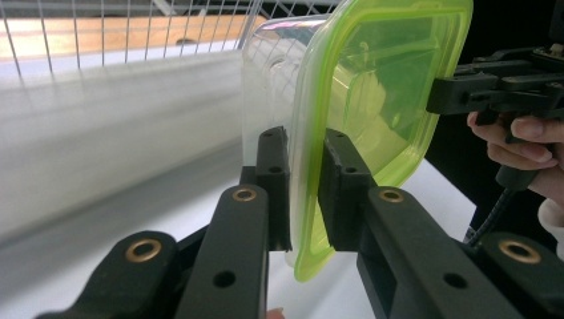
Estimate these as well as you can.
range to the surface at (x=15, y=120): 0.251 meters
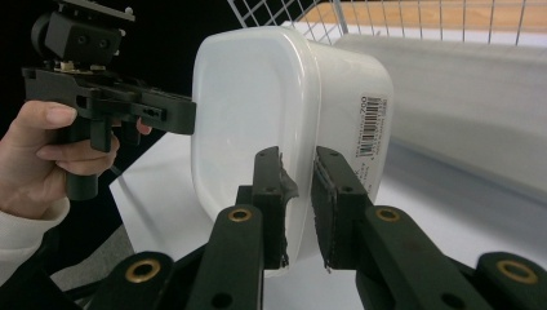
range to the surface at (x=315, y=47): 0.120 meters
